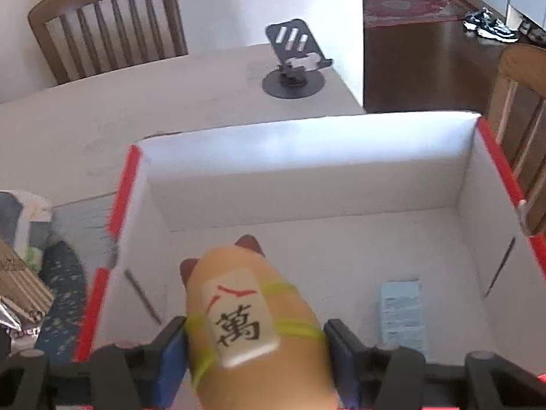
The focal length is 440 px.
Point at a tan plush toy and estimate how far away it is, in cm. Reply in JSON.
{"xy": [257, 347], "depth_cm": 11.2}
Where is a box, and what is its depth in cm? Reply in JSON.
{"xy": [351, 204], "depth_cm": 38.4}
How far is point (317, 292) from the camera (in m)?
0.349
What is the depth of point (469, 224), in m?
0.348
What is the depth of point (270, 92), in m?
0.549
